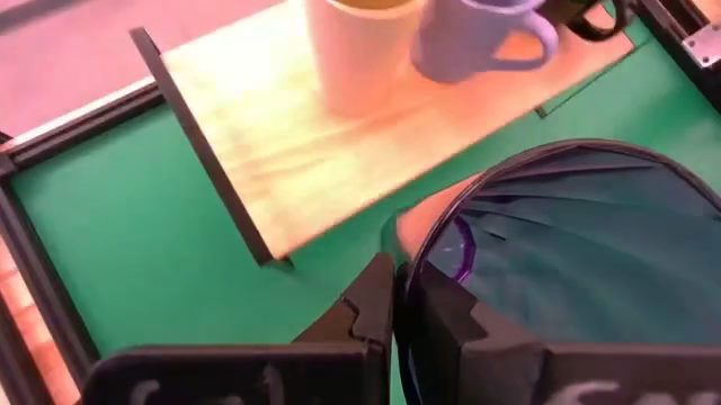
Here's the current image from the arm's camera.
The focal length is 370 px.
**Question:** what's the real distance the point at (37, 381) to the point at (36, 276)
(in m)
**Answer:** 0.103 m

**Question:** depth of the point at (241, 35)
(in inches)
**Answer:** 12.6 in

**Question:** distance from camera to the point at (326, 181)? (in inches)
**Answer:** 11.8 in

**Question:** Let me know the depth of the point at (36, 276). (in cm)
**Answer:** 37.1 cm

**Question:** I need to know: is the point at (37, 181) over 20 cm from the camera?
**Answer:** yep

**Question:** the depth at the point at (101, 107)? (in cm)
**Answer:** 42.4 cm

